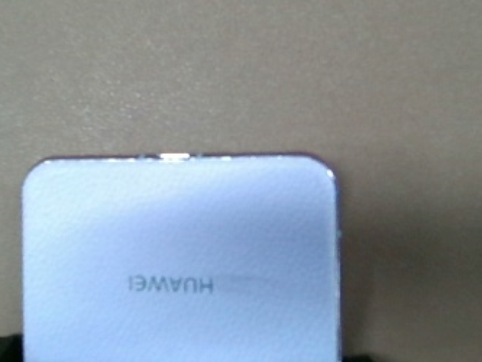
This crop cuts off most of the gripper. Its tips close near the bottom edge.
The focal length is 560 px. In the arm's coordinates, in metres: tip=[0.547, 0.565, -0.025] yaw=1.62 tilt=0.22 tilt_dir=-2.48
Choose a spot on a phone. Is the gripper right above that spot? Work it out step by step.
Phone: at (181, 280)
Spot straight below the gripper: (191, 355)
Gap right in the image ≈ 0.004 m
Gap up in the image ≈ 0.027 m
Image right, in the arm's axes = (cos(yaw), sin(yaw)) = (cos(1.62), sin(1.62)) = (-0.049, 0.999)
Image up, in the arm's axes = (-sin(yaw), cos(yaw)) = (-0.999, -0.049)
Move = gap right · image right + gap up · image up = 0.004 · (-0.049, 0.999) + 0.027 · (-0.999, -0.049) = (-0.027, 0.003) m
New position = tip + move = (0.547, 0.565) + (-0.027, 0.003) = (0.520, 0.568) m
Length of the move = √((-0.027)² + 0.003²) = 0.027 m
Lined up (within 0.02 m)? 0.027 ≥ 0.02, so no
